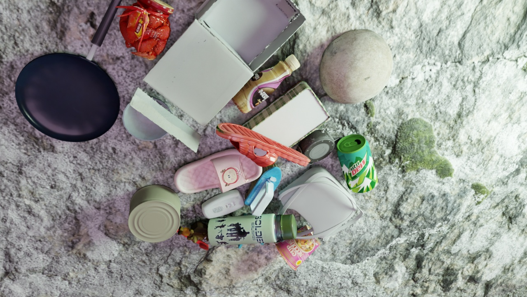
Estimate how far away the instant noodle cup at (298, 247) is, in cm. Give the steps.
Edges: (286, 262), (318, 238)
True size across the line of sight ≈ 11.8 cm
Apparent size = √((318 − 286)² + (262 − 238)²) = 40 px
Focal length ≈ 380 px
Distance = focal length × true size ÷ apparent size = 380 × 11.8 ÷ 40 = 112.1 cm
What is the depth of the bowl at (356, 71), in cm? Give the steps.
Edges: (356, 29), (356, 103)
True size across the line of sight ≈ 16.8 cm
Apparent size = 103 − 29 = 74 px
Distance = focal length × true size ÷ apparent size = 380 × 16.8 ÷ 74 = 86.3 cm
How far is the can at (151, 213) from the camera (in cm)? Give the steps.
Edges: (154, 184), (154, 242)
True size across the line of sight ≈ 14.5 cm
Apparent size = 242 − 184 = 58 px
Distance = focal length × true size ÷ apparent size = 380 × 14.5 ÷ 58 = 95.0 cm
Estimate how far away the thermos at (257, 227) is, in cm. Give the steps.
Edges: (207, 231), (296, 226)
True size across the line of sight ≈ 23.9 cm
Apparent size = √((296 − 207)² + (231 − 226)²) = 89 px
Distance = focal length × true size ÷ apparent size = 380 × 23.9 ÷ 89 = 102.0 cm
